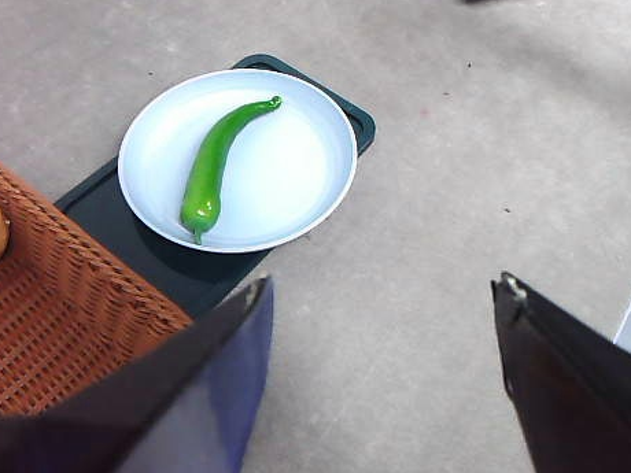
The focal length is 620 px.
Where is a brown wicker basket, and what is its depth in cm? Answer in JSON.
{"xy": [51, 318], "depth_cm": 45.3}
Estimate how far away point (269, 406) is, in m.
0.447
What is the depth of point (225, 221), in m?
0.526
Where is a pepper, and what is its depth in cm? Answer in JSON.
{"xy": [200, 209], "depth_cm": 49.4}
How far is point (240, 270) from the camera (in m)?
0.503
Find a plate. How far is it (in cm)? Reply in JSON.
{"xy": [291, 161], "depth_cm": 57.0}
